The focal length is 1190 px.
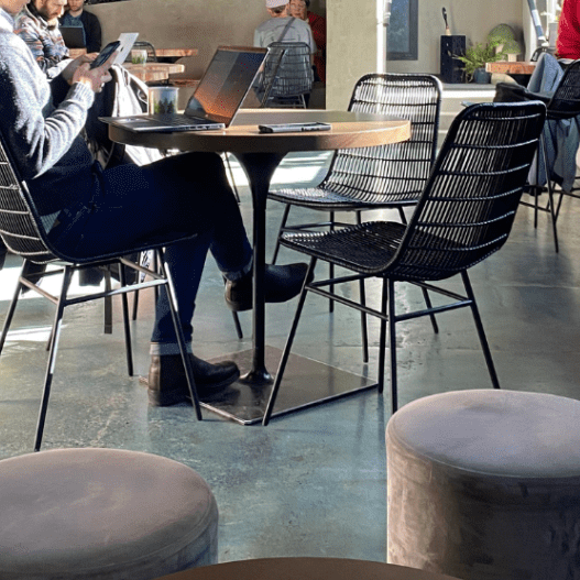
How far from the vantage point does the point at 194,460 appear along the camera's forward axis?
289 centimetres

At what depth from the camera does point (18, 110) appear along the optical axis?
2.81m

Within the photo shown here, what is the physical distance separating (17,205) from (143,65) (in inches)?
186

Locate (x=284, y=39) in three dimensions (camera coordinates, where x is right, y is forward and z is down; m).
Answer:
(-0.05, 10.30, -2.17)

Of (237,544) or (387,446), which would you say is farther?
(237,544)

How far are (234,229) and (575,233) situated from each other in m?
3.47

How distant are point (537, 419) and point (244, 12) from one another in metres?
10.5

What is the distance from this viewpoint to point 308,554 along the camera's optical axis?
2.38 m

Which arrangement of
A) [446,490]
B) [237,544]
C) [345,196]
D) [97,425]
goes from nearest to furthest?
1. [446,490]
2. [237,544]
3. [97,425]
4. [345,196]

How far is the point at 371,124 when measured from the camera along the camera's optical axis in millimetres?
3363

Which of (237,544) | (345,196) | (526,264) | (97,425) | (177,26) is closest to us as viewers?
(237,544)

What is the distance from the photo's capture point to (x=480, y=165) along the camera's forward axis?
3.05 metres

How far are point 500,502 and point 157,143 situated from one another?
5.38 feet

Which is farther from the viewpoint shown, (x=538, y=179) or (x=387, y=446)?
(x=538, y=179)

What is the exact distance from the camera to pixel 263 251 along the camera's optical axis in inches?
132

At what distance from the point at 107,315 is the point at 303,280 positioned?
0.84 m

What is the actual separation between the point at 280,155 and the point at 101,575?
1.91 meters

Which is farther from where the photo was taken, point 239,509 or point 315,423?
point 315,423

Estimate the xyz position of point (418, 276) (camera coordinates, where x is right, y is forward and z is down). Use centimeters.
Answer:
(33, 310, -3)

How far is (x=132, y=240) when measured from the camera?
10.1 ft

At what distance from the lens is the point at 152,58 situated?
910 cm

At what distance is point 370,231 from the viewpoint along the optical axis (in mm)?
3491

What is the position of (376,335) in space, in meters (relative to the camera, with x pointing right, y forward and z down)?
(0.30, 4.21, 0.16)
